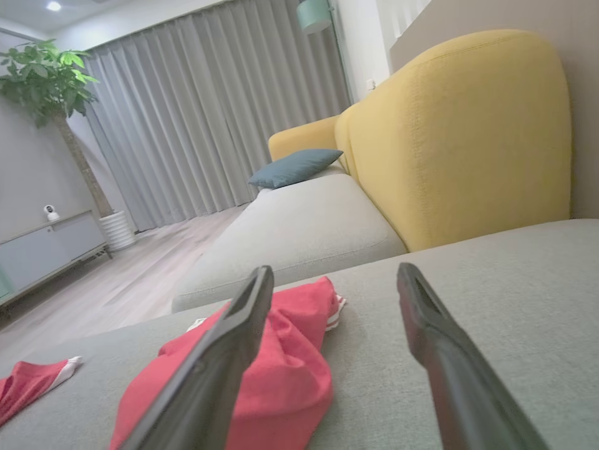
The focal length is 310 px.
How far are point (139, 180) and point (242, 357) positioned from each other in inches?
175.23

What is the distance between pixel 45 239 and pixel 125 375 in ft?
8.971

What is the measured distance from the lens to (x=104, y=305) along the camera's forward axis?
186.0cm

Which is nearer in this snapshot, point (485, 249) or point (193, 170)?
point (485, 249)

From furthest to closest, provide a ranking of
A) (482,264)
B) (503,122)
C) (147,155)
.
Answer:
(147,155) > (503,122) > (482,264)

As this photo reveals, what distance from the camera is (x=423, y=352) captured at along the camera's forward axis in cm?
8.0

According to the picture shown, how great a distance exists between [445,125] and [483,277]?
297 millimetres

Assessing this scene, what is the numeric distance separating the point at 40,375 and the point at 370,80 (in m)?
2.401

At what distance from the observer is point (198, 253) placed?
2368 millimetres

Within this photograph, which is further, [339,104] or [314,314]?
[339,104]

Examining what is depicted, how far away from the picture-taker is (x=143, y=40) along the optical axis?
3655 mm

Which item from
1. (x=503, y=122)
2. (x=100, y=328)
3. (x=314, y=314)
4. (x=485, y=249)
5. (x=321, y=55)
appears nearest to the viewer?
(x=314, y=314)

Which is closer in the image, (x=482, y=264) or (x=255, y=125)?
(x=482, y=264)

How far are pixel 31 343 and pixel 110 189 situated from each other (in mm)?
2587

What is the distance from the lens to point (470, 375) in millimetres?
63

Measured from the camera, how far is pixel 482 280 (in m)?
0.330

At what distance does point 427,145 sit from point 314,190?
818 millimetres

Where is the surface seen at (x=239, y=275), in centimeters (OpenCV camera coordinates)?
(-13.1, 11.3, 69.4)

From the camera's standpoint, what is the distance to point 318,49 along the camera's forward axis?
3.539 m

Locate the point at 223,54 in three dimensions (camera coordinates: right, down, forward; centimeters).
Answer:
(-82.8, -188.0, 363.8)

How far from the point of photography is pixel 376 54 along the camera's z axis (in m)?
1.943

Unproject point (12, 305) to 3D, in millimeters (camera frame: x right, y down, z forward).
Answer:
(-2227, 625, 2491)

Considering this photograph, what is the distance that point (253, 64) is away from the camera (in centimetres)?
364.2
